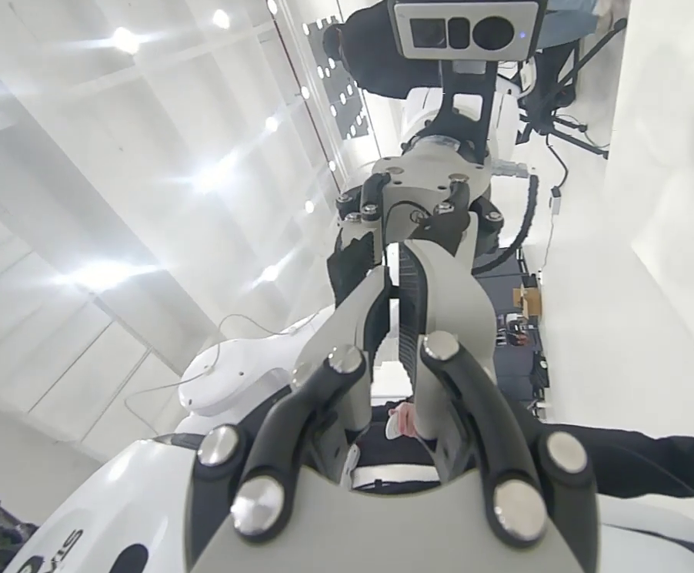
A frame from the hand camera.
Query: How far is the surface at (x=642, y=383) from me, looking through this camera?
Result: Depth: 5.7 feet.
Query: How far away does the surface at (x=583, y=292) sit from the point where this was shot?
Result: Around 8.2 feet.
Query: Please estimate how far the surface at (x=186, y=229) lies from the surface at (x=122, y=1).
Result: It's about 8.1 feet.
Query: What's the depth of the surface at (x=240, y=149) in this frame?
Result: About 16.5 feet from the camera.
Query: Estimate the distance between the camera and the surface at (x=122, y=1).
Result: The depth is 12.6 feet.
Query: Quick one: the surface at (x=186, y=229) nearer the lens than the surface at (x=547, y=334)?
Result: No
